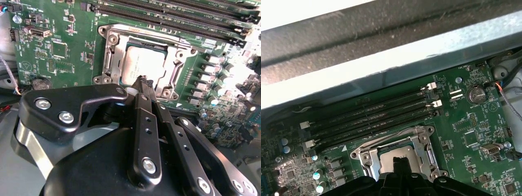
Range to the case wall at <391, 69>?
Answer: 1.7 inches
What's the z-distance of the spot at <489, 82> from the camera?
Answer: 7.7 inches
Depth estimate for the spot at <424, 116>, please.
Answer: 7.5 inches
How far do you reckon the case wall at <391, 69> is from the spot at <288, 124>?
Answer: 7.4 inches
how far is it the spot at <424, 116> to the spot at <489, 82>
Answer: 3.6 inches
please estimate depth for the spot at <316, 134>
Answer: 7.0 inches
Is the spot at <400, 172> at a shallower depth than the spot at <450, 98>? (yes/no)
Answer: Yes
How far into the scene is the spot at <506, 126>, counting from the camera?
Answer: 7.8 inches
